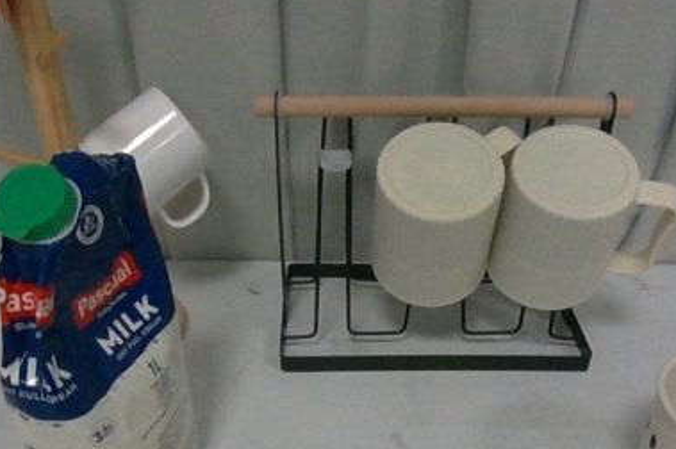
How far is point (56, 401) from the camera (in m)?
0.306
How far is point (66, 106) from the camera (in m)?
0.439
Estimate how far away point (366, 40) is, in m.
0.490
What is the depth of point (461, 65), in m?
0.507
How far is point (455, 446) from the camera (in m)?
0.462
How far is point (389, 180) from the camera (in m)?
0.410
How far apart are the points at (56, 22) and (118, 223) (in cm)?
15.9
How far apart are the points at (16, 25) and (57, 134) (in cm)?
6.5
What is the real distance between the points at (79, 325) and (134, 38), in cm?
25.5
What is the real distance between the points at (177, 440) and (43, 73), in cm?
23.5
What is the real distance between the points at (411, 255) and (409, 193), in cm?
4.3
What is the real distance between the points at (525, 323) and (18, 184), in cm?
38.4
